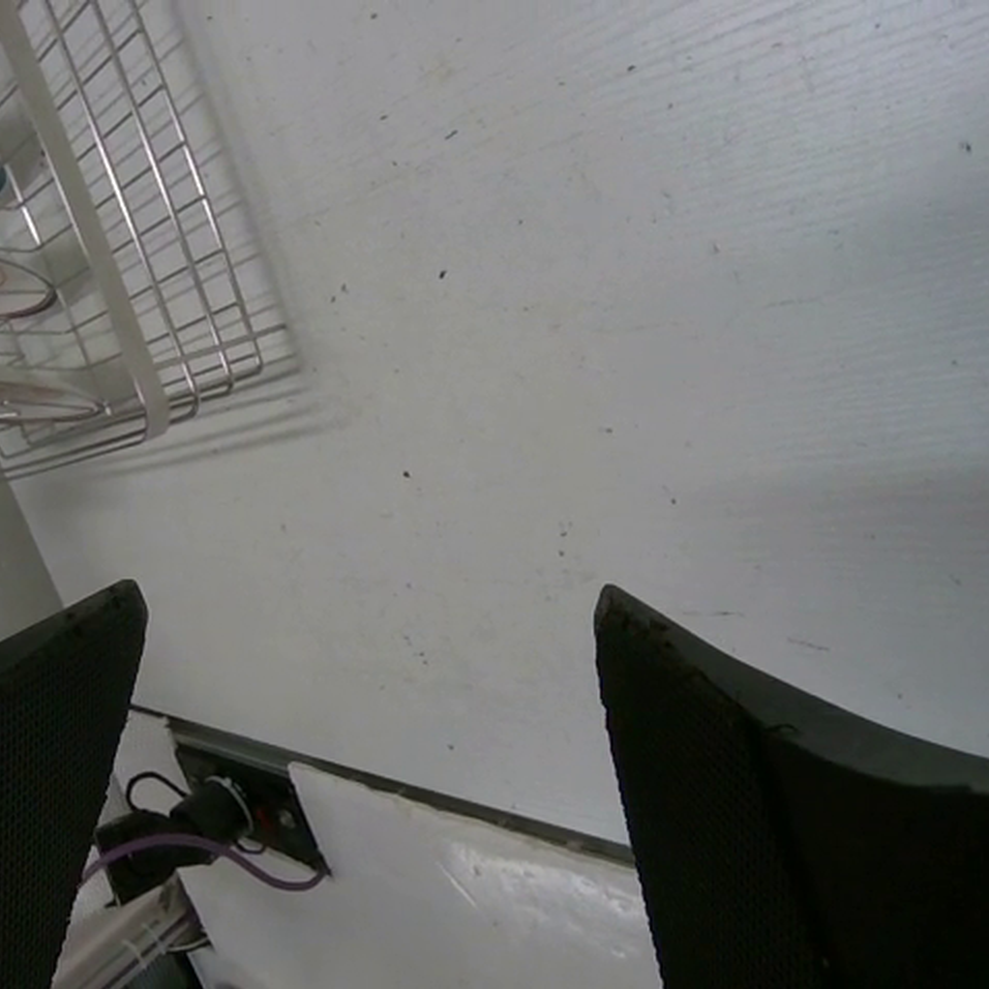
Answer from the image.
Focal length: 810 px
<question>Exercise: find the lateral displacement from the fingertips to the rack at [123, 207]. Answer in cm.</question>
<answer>16.3 cm to the left.</answer>
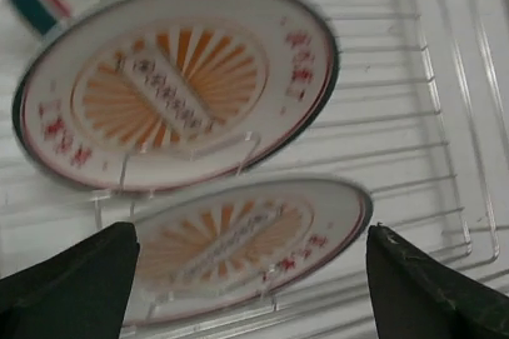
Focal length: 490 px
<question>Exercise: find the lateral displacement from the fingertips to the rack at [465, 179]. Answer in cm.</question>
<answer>19.6 cm to the right.</answer>
